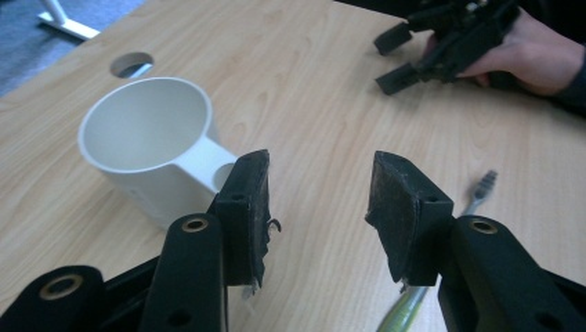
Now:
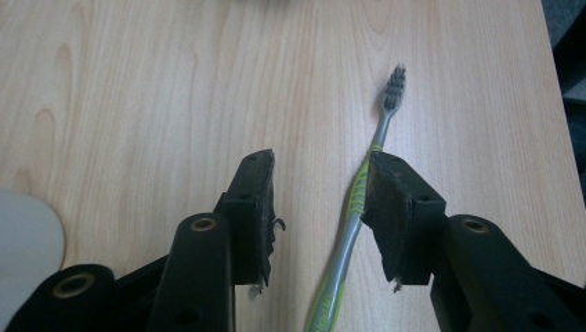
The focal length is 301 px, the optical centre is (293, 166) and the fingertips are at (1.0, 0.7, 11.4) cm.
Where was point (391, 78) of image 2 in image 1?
[485, 176]
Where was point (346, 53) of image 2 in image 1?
[451, 153]
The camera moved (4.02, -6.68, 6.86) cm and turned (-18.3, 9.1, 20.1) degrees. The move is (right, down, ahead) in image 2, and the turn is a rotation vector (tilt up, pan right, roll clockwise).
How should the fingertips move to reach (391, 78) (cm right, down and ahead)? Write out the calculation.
In image 1: (485, 176)
Lens distortion: small
Without the rotation = (485, 176) rotated by (18.3, -9.1, -20.1) degrees = (411, 23)
Parallax in y = 23 − 78 = -55 px
Pixels from centre = 23 − 166 = -143 px
Depth = (focal length × move down − pixels from centre × move ahead) ÷ parallax = (301 × (-6.68) − (-143) × 6.86) ÷ (-55) = (-2010.68 − (-980.98)) ÷ (-55) = -1029.7 ÷ (-55) = 18.7 cm
Right of the camera = (x − centre x) × depth ÷ focal length = (391 − 293) × 18.7 ÷ 301 = 6.1 cm
Down from the camera = (y − centre y) × depth ÷ focal length = (78 − 166) × 18.7 ÷ 301 = -5.5 cm
Offset = (right, down, depth) − fingertips = (6.1, -5.5, 18.7) − (1.0, 0.7, 11.4) = (5.1, -6.2, 7.3) cm
Is that point where the fingertips would close? no
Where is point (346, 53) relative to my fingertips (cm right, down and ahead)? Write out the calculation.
In image 1: (451, 153)
Lens distortion: small
Without the rotation = (451, 153) rotated by (18.3, -9.1, -20.1) degrees = (375, 9)
Parallax in y = 9 − 53 = -44 px
Pixels from centre = 9 − 166 = -157 px
Depth = (focal length × move down − pixels from centre × move ahead) ÷ parallax = (301 × (-6.68) − (-157) × 6.86) ÷ (-44) = (-2010.68 − (-1077.02)) ÷ (-44) = -933.66 ÷ (-44) = 21.2 cm
Right of the camera = (x − centre x) × depth ÷ focal length = (346 − 293) × 21.2 ÷ 301 = 3.7 cm
Down from the camera = (y − centre y) × depth ÷ focal length = (53 − 166) × 21.2 ÷ 301 = -8.0 cm
Offset = (right, down, depth) − fingertips = (3.7, -8.0, 21.2) − (1.0, 0.7, 11.4) = (2.7, -8.7, 9.8) cm
Is that point where the fingertips would close? no
